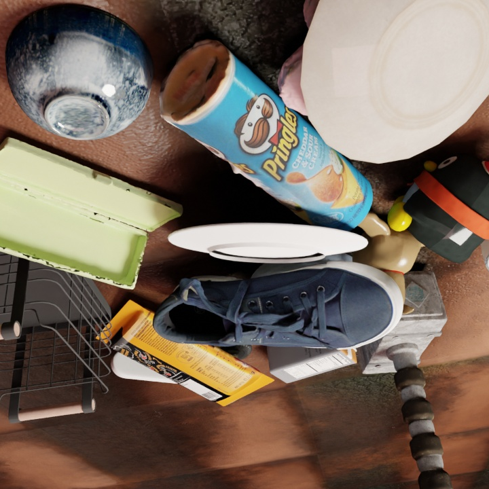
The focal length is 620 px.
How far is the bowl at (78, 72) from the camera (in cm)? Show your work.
Opposite edges: (6, 72), (152, 72)
Actual span ≈ 11.3 cm
Apparent span = 152 − 6 = 146 px
Distance = focal length × actual span ÷ apparent span = 620 × 11.3 ÷ 146 = 48.0 cm
